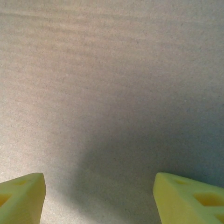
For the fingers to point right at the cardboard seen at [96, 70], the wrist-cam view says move up.
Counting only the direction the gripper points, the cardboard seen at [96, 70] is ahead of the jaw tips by 42 millimetres.
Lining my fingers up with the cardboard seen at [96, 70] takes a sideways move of 2 millimetres to the left.
